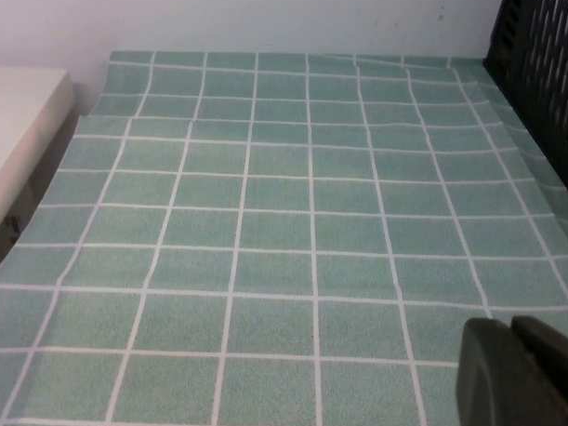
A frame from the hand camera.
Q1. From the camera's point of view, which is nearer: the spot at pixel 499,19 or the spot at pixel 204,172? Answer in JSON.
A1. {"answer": "spot at pixel 204,172"}

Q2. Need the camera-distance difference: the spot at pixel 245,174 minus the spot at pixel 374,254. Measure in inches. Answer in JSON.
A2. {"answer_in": 2.5}

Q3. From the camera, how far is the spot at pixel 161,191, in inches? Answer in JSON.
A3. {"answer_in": 16.1}

